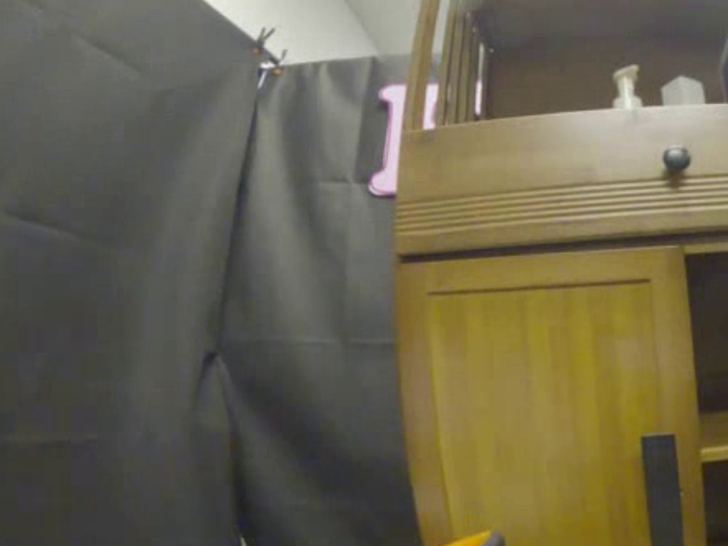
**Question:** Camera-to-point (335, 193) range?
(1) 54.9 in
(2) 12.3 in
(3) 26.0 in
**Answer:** (1)

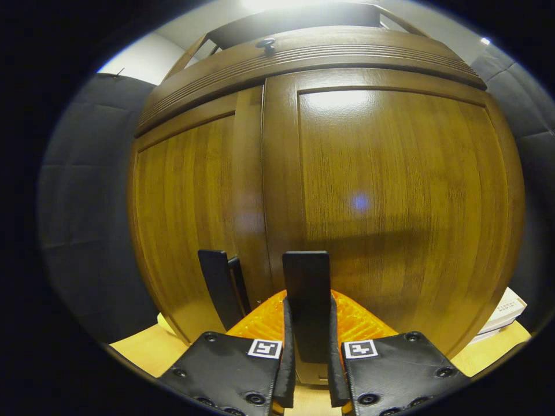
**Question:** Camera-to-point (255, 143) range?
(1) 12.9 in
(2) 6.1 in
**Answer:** (2)

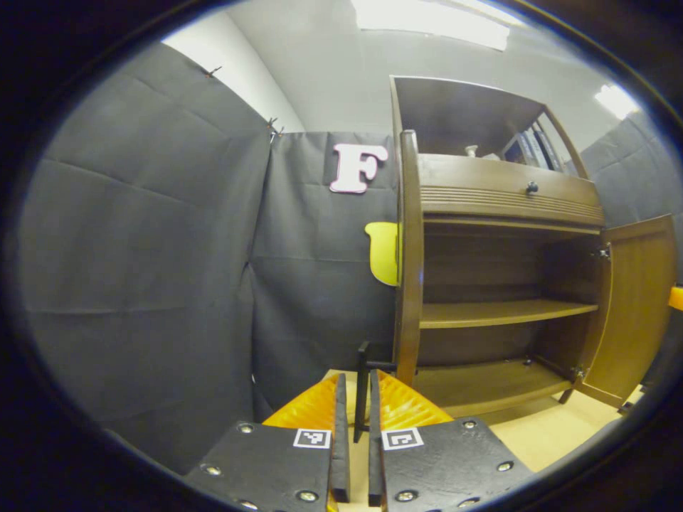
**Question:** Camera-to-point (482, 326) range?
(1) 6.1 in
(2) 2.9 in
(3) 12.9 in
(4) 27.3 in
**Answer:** (4)

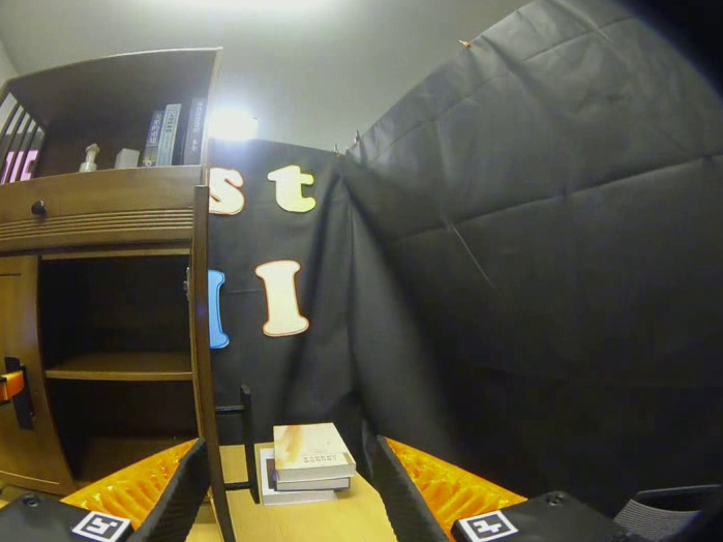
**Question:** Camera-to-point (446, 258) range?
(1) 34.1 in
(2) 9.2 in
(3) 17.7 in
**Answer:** (1)

